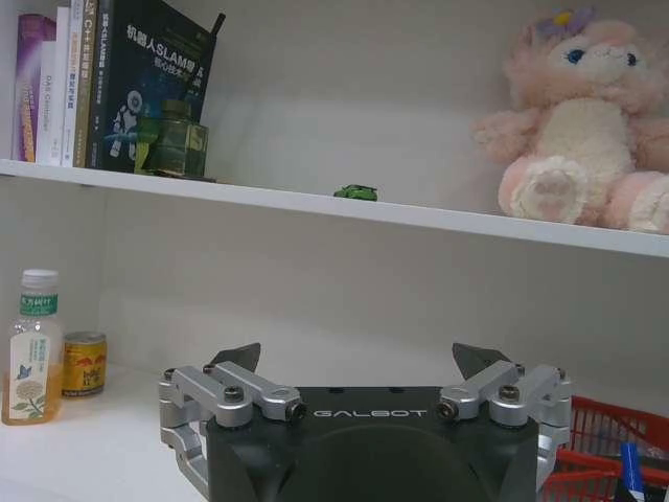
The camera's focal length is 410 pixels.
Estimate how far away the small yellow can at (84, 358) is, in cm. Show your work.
Physical size ≈ 9.7 cm
Edge pixels: (84, 332), (84, 395)
Size in pixels = 395 − 332 = 63 px
Depth = focal length × physical size ÷ size in pixels = 410 × 9.7 ÷ 63 = 63.1 cm
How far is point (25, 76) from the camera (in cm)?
57.0
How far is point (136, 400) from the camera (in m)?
0.651
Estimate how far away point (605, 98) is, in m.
0.453
